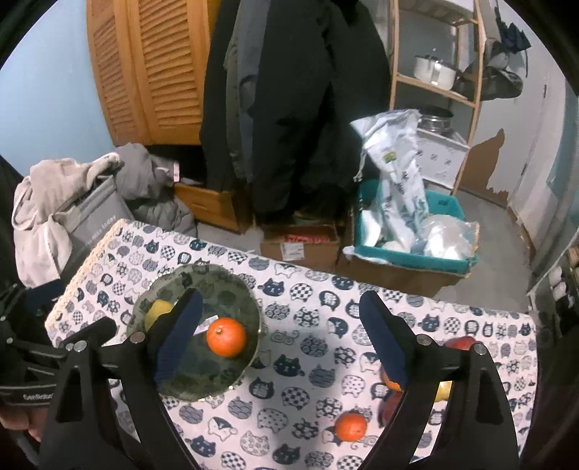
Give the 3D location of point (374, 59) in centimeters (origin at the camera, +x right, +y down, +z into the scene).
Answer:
(27.9, -51.7, 46.5)

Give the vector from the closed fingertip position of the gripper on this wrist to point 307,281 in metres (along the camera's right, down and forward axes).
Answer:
(0.047, 0.047, 0.254)

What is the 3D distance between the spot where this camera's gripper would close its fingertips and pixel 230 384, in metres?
0.216

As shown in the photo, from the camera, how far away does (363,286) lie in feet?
1.208

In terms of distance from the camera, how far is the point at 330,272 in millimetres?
787

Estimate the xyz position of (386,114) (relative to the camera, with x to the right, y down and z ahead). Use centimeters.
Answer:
(23.5, -26.4, 40.3)

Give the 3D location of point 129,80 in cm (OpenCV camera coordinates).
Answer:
(-59.1, -60.3, 57.1)

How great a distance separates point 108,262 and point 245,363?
1.424 feet

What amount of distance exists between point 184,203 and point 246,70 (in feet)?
2.328

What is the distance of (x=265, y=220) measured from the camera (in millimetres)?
892

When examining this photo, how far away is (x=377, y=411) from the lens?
0.235 metres

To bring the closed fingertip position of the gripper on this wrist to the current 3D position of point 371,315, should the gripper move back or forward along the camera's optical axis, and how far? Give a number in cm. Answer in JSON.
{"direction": "back", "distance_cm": 3.3}

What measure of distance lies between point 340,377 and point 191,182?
3.106ft

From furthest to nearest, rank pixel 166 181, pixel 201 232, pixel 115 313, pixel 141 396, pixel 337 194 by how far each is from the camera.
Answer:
pixel 201 232 → pixel 166 181 → pixel 337 194 → pixel 115 313 → pixel 141 396

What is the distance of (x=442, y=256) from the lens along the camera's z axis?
0.451m

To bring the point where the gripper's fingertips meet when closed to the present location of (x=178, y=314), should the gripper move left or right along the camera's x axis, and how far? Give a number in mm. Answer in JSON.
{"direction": "left", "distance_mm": 45}

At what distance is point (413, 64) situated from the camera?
1.678 feet

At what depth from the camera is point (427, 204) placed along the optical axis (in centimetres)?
60.6

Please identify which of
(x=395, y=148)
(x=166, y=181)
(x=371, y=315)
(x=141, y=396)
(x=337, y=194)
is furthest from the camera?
(x=166, y=181)

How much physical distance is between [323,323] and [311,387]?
10.6cm

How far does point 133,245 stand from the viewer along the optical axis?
47.5 centimetres

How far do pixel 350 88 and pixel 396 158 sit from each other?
19.6cm

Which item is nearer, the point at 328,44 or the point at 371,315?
the point at 371,315

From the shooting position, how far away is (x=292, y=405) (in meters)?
0.245

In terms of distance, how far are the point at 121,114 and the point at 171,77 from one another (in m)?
0.407

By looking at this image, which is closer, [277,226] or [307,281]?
[307,281]

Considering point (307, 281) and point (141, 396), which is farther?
point (307, 281)
